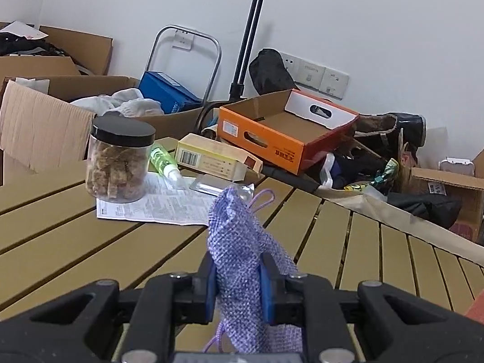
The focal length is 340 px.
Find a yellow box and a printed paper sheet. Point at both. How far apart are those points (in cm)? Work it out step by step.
Yellow box: at (212, 159), depth: about 57.3 cm
Printed paper sheet: at (155, 202), depth: about 44.4 cm
Offset in the image plane: about 9.3 cm
Depth offset = 57.3 - 44.4 = 12.9 cm
Total distance = sqrt(offset in the image plane^2 + depth offset^2) = sqrt(9.3^2 + 12.9^2) = 15.9 cm
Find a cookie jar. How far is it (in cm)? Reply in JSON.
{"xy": [118, 164], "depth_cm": 40.8}
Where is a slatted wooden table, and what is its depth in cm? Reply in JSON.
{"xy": [50, 237], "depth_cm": 31.1}
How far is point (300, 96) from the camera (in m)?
0.973
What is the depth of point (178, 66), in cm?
126.6
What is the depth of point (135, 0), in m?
1.251
